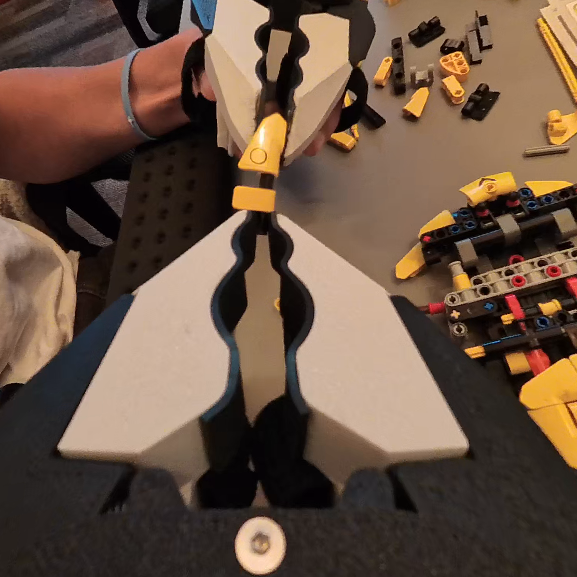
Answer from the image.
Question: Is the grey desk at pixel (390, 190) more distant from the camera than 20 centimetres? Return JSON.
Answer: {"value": true}

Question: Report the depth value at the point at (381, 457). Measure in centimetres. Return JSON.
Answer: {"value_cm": 7}

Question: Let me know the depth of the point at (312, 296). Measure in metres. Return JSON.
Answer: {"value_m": 0.10}

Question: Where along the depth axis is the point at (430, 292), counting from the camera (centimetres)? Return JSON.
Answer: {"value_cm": 26}

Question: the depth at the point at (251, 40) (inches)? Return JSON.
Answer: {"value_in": 7}

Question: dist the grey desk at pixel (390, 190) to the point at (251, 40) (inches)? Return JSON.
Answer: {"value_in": 6}

